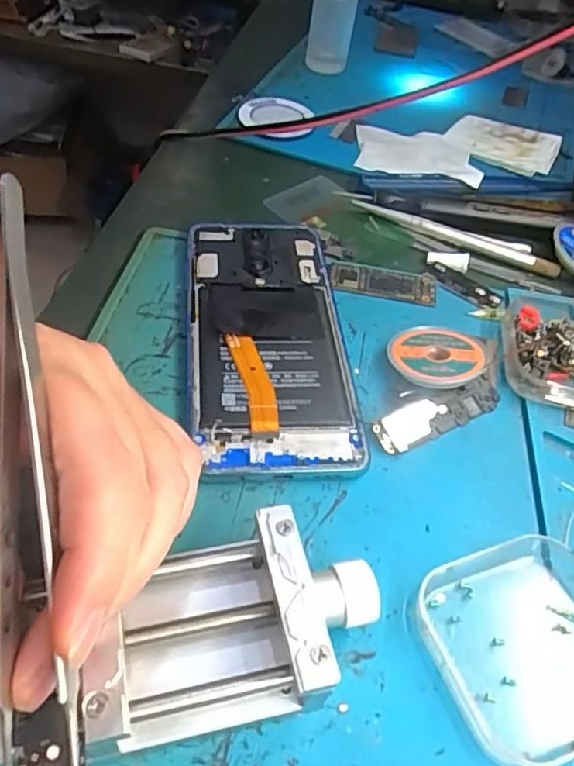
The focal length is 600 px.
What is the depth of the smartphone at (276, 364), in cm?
29.4
